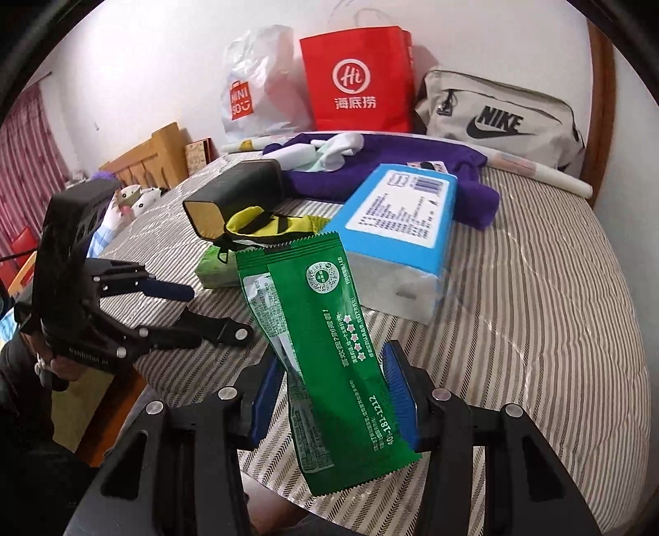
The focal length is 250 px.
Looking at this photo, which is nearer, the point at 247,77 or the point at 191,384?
the point at 191,384

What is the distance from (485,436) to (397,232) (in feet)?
0.455

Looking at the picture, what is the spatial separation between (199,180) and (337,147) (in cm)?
35.4

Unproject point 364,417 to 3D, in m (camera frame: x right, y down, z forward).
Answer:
(0.012, 0.058, 0.097)

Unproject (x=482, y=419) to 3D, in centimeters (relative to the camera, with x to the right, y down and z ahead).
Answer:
(5.0, 4.6, 6.5)

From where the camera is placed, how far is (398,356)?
0.331 ft

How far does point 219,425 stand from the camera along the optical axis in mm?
61

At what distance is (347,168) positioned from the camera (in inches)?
15.42

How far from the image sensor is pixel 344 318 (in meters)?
0.112

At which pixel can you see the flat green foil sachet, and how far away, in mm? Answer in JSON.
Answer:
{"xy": [325, 351], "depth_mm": 106}

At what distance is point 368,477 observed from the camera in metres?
0.090

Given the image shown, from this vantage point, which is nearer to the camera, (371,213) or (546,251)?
(371,213)

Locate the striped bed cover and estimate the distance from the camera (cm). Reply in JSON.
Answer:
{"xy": [536, 330], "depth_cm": 16.3}

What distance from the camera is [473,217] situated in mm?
252

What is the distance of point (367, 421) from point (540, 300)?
0.204m

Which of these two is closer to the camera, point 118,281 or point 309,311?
point 309,311

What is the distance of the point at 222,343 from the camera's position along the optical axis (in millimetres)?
197

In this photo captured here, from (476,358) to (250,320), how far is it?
0.187 meters

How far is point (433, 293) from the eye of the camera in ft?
0.513
